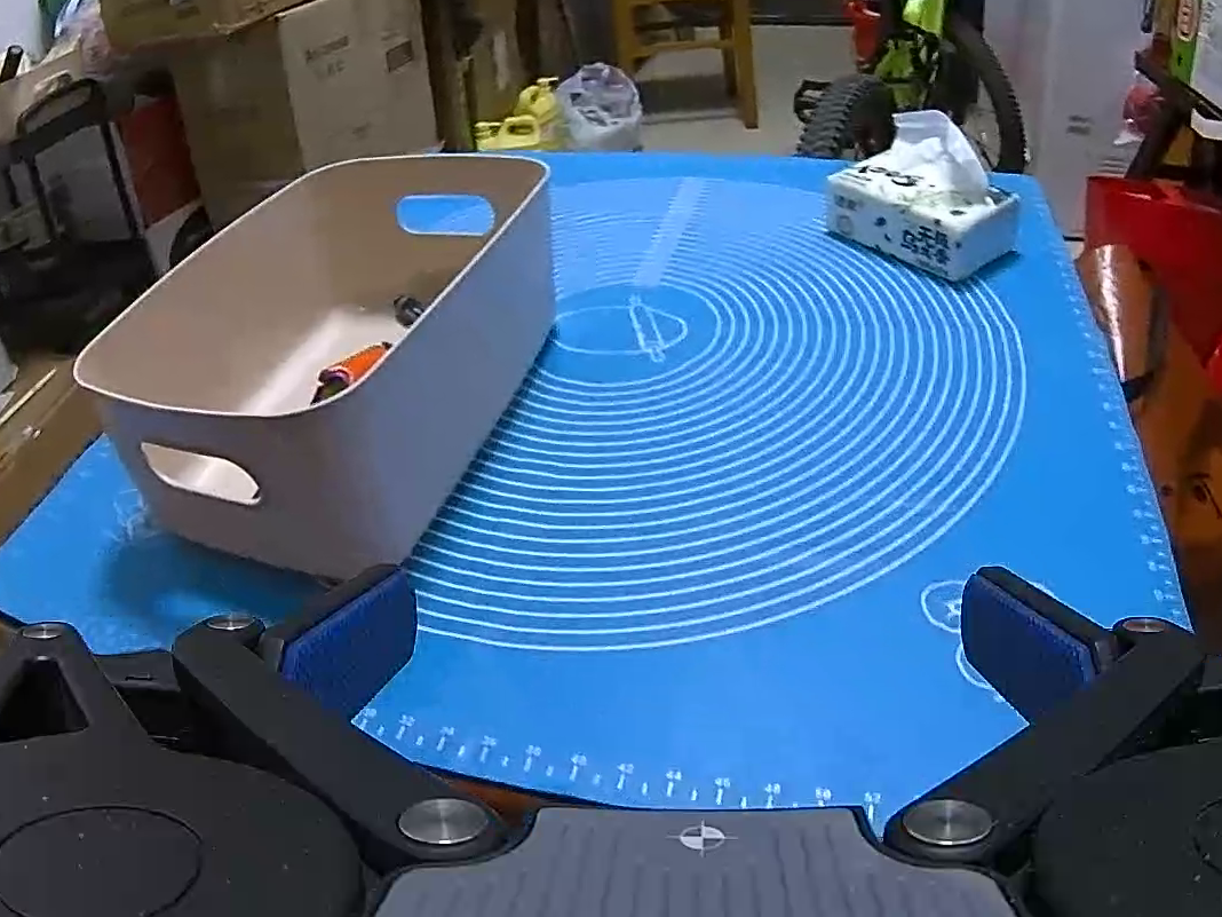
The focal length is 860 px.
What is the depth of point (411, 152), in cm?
140.3
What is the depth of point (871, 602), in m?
0.383
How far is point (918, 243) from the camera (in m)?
0.628
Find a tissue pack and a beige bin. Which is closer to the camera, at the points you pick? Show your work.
Tissue pack: at (880, 205), depth: about 64.3 cm
Beige bin: at (200, 376), depth: about 47.5 cm
Depths: 47.5 < 64.3
Closer to the camera: beige bin
